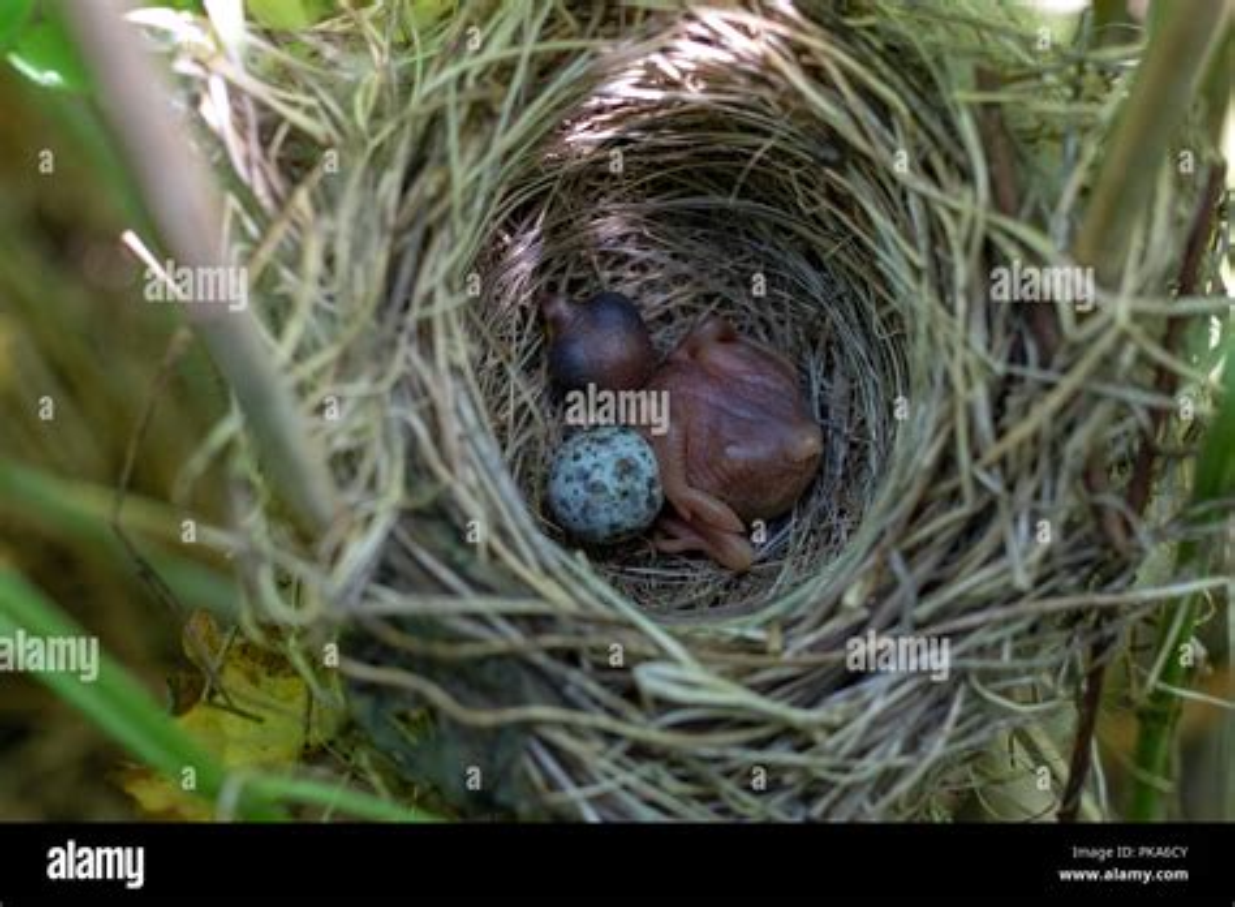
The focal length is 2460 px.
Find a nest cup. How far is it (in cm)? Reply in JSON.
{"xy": [696, 251], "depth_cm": 32.1}
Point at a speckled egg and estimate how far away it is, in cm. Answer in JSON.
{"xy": [605, 486], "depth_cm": 30.2}
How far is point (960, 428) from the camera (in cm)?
26.2
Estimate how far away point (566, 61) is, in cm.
28.1
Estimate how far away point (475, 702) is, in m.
0.252
